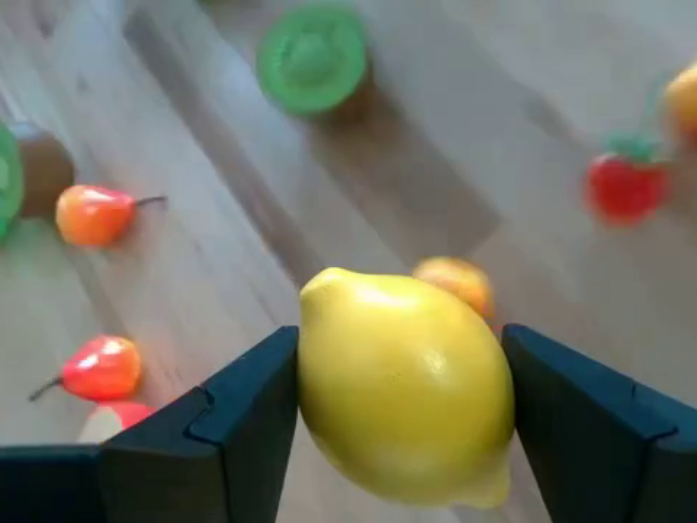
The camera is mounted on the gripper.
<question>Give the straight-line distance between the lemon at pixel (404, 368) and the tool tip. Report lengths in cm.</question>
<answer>About 2.6 cm.</answer>
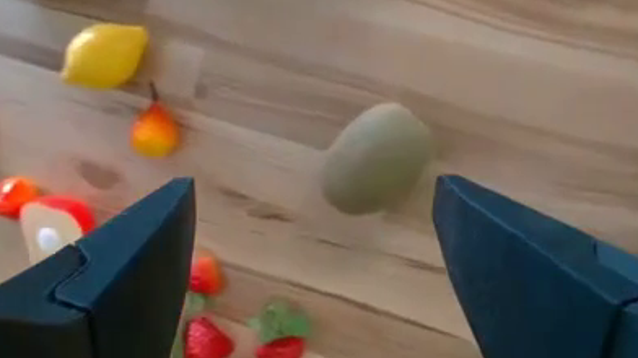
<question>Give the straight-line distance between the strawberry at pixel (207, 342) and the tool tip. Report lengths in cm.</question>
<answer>About 27.7 cm.</answer>
